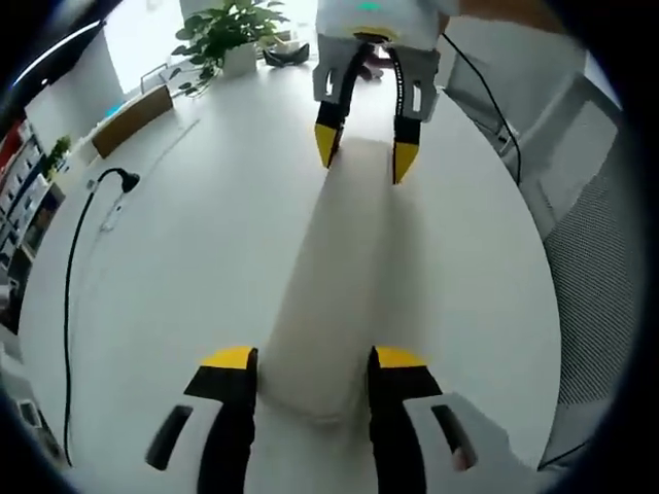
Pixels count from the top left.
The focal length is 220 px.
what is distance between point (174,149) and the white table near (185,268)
26.5 cm

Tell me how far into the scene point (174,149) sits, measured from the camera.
28.9 cm

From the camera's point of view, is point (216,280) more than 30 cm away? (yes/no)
no

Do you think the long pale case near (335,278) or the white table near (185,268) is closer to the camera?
the long pale case

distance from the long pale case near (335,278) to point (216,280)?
10.0 cm

